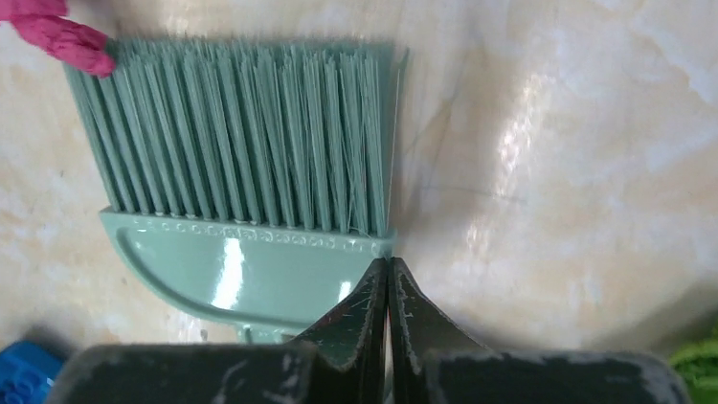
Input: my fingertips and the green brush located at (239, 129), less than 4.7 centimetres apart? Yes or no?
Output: No
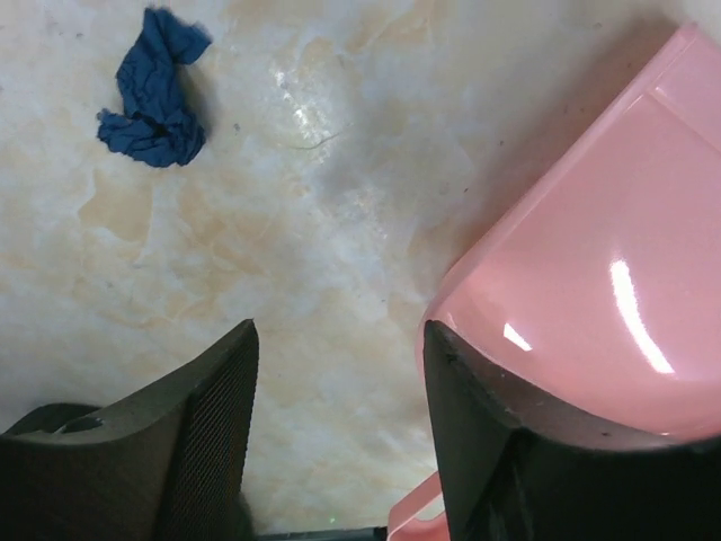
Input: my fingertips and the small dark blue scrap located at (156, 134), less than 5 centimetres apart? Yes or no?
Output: No
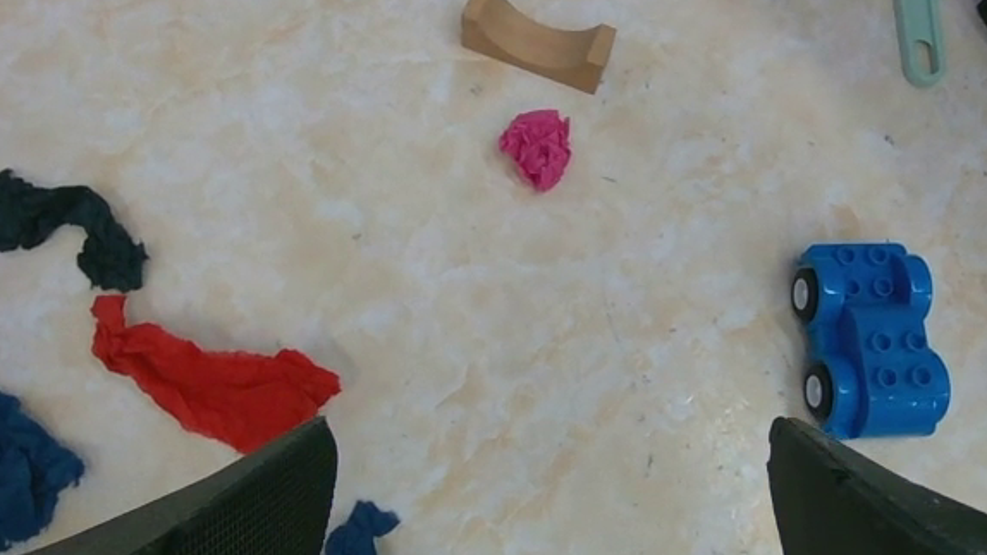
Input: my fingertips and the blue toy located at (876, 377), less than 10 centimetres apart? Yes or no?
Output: No
